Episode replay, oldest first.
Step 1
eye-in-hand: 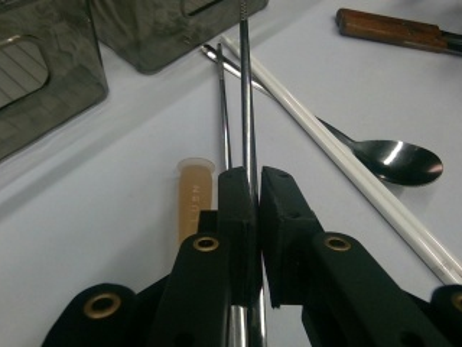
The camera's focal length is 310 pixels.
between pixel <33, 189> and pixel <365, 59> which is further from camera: pixel <365, 59>
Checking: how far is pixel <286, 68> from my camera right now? 25.0 centimetres
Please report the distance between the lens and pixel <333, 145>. 21.4 centimetres
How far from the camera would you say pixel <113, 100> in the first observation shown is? 20.8 centimetres
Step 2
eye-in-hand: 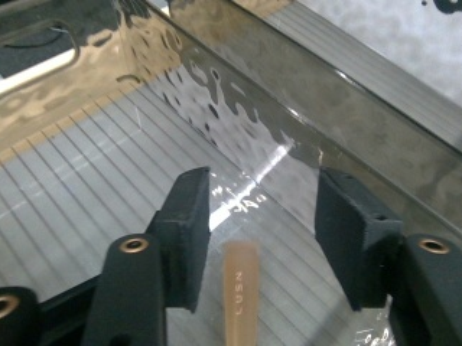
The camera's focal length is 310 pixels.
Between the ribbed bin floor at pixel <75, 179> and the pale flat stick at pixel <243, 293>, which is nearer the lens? the pale flat stick
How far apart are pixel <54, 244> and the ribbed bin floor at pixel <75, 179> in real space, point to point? 4.2 centimetres
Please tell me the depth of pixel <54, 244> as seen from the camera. 17.8 centimetres
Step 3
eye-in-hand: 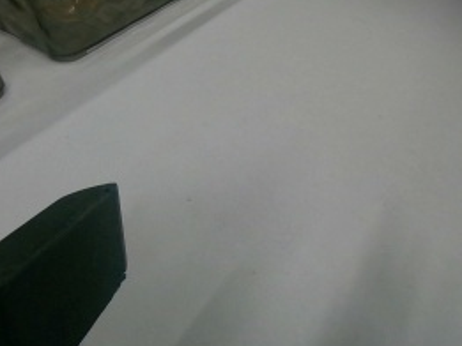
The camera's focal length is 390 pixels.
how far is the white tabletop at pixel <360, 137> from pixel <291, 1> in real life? 13.2 centimetres
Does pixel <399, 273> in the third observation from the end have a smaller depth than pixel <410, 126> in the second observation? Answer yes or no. no
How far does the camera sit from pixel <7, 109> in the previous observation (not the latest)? 19.6 centimetres
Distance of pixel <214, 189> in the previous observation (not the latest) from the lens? 20.0 centimetres
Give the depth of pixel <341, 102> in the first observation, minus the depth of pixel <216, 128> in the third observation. 5.5 centimetres
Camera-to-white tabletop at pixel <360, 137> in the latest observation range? 18.3 centimetres
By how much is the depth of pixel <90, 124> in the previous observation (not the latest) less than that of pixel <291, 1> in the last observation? 4.4 centimetres
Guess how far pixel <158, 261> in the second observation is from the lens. 6.5 centimetres
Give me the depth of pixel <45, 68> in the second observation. 20.4 centimetres
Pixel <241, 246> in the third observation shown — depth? 14.6 centimetres
